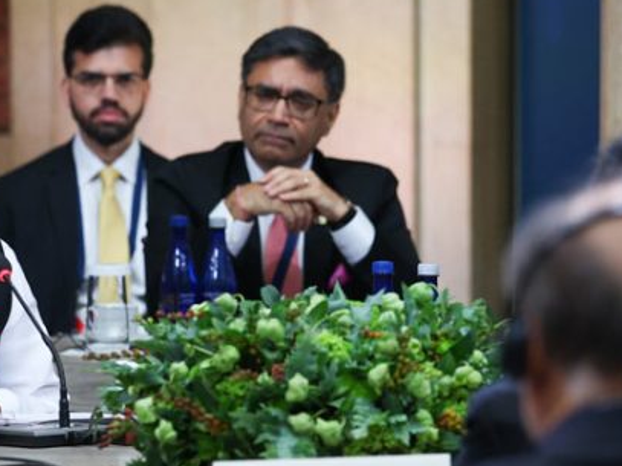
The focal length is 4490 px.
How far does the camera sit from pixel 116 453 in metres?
7.83

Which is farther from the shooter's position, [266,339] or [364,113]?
[364,113]

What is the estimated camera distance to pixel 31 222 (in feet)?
41.9

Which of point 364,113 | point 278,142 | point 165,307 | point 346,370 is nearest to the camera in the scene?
point 346,370

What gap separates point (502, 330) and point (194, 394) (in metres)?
0.91

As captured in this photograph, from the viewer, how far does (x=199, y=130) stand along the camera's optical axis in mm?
16149

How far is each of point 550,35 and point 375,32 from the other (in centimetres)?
63

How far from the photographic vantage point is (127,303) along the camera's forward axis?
10.7 meters

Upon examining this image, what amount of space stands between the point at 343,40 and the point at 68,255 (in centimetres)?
315

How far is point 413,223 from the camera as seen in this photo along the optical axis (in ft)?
51.6

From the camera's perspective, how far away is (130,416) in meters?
6.90

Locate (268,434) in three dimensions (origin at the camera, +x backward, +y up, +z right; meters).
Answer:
(-6.36, -0.29, -0.06)

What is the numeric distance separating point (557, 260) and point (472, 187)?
41.1 ft

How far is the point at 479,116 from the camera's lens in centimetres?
1563

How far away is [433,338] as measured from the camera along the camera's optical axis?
660cm

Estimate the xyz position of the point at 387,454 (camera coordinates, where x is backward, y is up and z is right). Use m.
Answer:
(-6.31, -0.31, 0.11)

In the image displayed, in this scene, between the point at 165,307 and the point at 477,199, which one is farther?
the point at 477,199

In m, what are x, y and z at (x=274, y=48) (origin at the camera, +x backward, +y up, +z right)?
(-12.44, 0.51, -0.10)

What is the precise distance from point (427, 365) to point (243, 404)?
0.89 ft

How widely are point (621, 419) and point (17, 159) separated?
13939 mm

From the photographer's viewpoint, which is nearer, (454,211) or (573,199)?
(573,199)

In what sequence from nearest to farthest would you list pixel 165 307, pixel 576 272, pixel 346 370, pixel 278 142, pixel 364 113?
pixel 576 272
pixel 346 370
pixel 165 307
pixel 278 142
pixel 364 113

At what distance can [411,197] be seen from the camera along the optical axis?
51.3 feet
